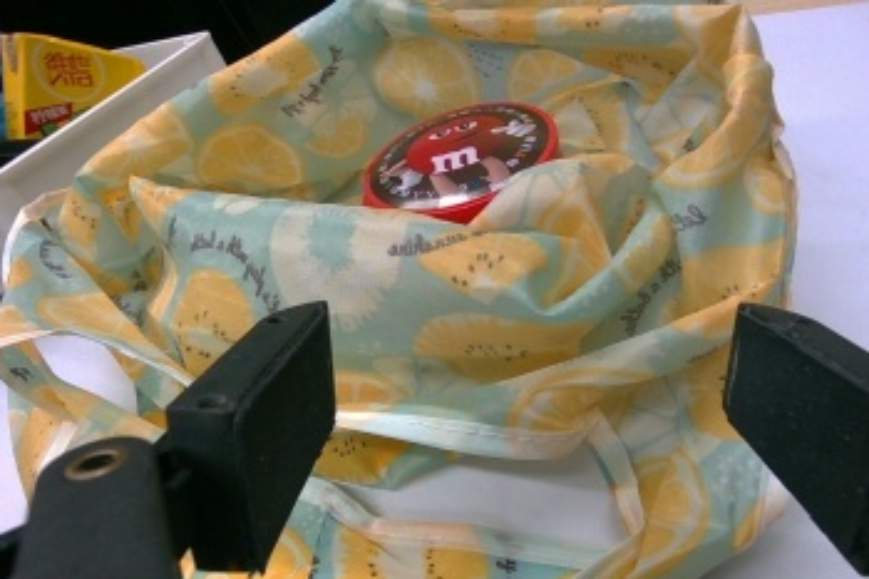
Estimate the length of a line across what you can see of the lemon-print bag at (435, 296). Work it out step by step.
True span: about 24.6 cm
Endpoints: (3, 296), (785, 296)
Span in the image = 785 - 3 = 782 px
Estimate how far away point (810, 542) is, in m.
0.14
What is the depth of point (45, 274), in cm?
20.3
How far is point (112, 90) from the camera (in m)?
0.36
